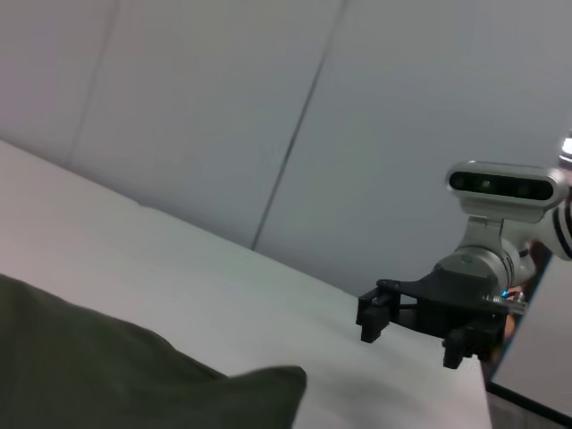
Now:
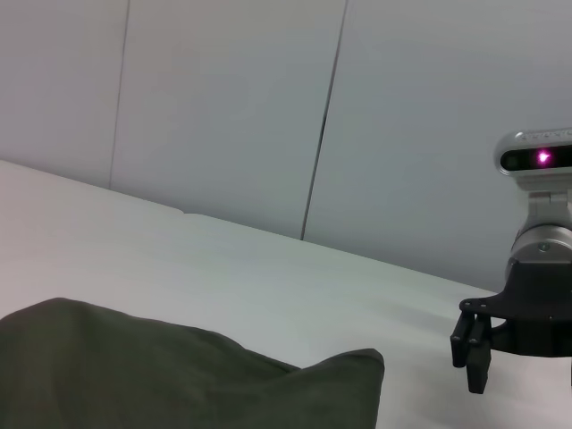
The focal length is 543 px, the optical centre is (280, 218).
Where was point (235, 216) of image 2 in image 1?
[191, 216]
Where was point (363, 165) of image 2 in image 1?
[323, 188]
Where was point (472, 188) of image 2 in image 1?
[421, 226]
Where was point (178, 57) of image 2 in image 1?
[160, 50]
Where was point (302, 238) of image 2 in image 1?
[254, 246]
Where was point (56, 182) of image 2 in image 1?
[14, 152]
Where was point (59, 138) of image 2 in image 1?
[25, 108]
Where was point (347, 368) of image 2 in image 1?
[270, 383]
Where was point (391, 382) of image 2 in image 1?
[312, 401]
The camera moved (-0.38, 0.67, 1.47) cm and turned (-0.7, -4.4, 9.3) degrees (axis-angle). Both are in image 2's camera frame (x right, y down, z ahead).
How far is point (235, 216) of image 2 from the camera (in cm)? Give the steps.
Match in image 1: (191, 216)
Lens distortion: small
With the camera's turn undone = (191, 216) rotated by (0.7, 4.4, -9.3) degrees = (233, 220)
Disparity in y = 220 - 216 = 4 px, too small to triangulate
Depth by eye: about 93.7 cm
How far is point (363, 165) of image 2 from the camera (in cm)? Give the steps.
Match in image 1: (323, 188)
Lens distortion: small
With the camera's turn undone = (323, 188) rotated by (0.7, 4.4, -9.3) degrees = (359, 171)
Disparity in y = 171 - 165 = 6 px, too small to triangulate
Depth by eye: about 85.7 cm
